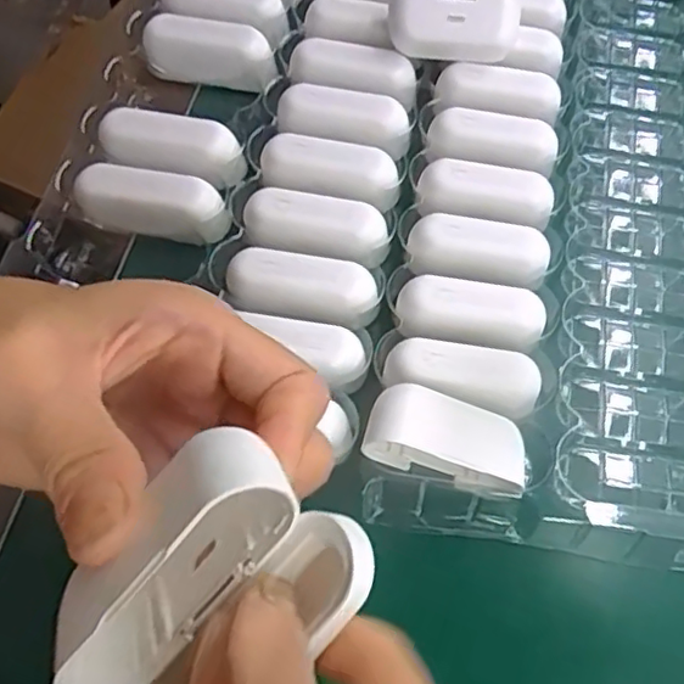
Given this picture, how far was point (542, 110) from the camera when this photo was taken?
0.322m

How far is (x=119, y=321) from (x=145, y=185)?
0.131 meters

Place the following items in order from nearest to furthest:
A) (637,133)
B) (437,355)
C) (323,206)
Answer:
(437,355)
(323,206)
(637,133)

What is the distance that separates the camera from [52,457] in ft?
0.572

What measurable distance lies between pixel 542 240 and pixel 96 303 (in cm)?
18.4

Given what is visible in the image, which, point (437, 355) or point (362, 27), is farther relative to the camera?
point (362, 27)

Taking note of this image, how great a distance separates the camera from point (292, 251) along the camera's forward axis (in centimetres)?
30.1

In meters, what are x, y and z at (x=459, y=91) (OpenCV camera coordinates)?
(0.059, -0.124, 0.328)

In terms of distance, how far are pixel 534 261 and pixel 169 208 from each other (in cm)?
16.0

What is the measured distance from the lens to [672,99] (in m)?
0.355

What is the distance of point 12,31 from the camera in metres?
0.898

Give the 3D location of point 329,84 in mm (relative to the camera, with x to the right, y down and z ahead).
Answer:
(-5, -127, 333)

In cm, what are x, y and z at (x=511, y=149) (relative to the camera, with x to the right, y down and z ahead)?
(8.2, -9.3, 31.5)

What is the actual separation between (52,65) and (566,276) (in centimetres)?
71.1

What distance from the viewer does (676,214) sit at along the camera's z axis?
0.322 metres

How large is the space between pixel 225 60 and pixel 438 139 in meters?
0.114

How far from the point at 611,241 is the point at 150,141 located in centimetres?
22.1

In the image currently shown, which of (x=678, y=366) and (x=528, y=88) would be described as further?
(x=528, y=88)

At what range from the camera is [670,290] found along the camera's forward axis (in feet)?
1.015

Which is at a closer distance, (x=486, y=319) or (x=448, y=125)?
(x=486, y=319)

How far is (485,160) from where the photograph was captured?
0.314 meters

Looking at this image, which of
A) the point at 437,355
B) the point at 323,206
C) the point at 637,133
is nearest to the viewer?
the point at 437,355

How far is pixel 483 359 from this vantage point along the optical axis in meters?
0.274
